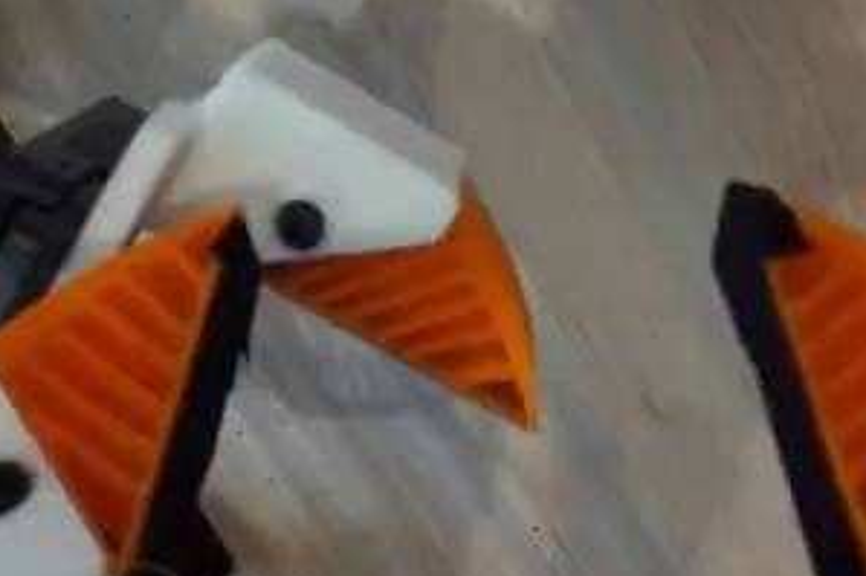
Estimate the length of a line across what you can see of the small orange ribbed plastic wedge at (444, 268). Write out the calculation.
Real size ≈ 3.8 cm
Edges: (397, 355), (481, 203)
Size in the image = √((481 − 397)² + (355 − 203)²) = 174 px
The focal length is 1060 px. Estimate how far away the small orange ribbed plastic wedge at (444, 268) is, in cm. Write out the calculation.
Distance = focal length × real size ÷ size in the image = 1060 × 3.8 ÷ 174 = 23.1 cm
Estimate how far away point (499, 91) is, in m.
0.38
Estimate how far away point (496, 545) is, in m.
0.44
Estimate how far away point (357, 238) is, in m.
0.21
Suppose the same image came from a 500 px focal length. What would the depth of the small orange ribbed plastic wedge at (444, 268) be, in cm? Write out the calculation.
Distance = focal length × real size ÷ size in the image = 500 × 3.8 ÷ 174 = 10.9 cm
